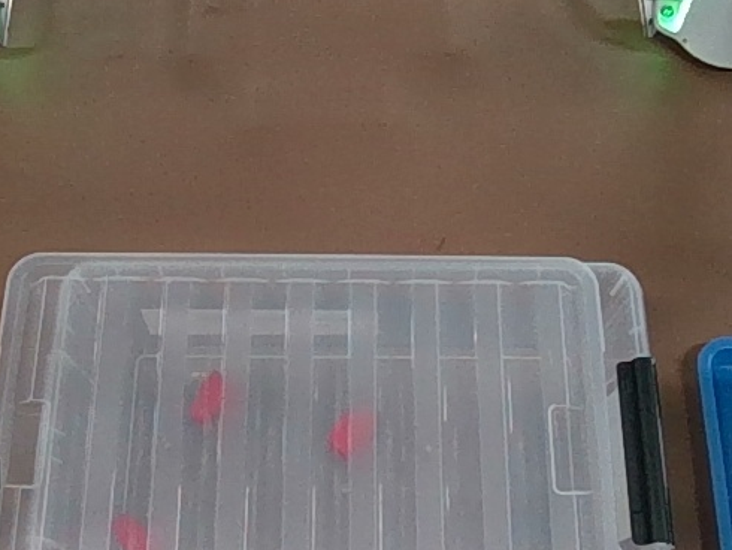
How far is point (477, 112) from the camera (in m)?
1.273
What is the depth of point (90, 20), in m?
1.336
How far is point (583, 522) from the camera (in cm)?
88.9
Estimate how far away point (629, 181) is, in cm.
123.2
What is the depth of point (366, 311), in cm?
96.8
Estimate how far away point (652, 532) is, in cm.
89.1
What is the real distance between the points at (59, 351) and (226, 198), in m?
0.366
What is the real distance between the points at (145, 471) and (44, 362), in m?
0.150
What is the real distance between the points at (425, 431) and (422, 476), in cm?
4.3
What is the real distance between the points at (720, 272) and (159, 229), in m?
0.685
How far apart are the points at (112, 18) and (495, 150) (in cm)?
54.7
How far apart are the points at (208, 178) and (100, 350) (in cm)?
37.0
